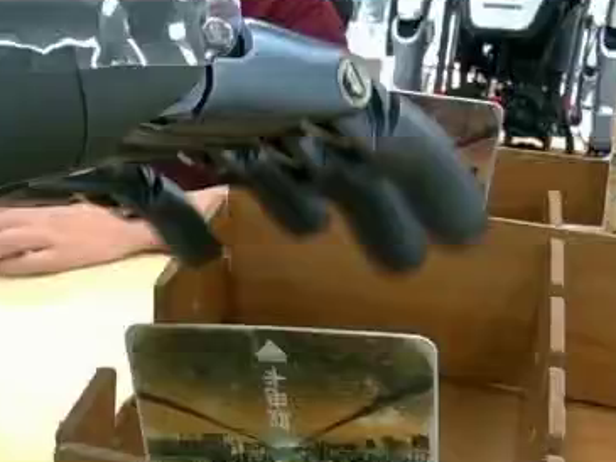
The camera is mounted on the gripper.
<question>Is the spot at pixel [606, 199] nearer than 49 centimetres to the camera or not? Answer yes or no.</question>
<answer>Yes</answer>
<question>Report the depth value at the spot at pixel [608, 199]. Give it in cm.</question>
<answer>21 centimetres</answer>
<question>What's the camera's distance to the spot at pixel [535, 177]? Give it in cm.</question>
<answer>22 centimetres</answer>
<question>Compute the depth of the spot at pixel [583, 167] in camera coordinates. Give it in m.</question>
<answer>0.22 metres</answer>
